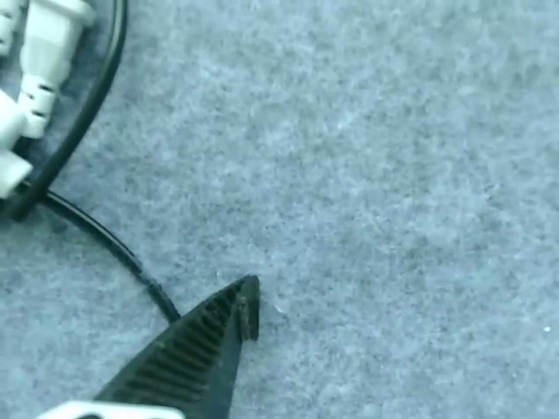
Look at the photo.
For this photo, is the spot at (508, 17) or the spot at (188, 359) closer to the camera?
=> the spot at (188, 359)
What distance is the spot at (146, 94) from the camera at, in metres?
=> 0.117m
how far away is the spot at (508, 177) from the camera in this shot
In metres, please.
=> 0.125m
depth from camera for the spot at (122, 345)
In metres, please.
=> 0.119m
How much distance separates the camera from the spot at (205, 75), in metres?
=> 0.117m
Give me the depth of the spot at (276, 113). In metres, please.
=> 0.119m
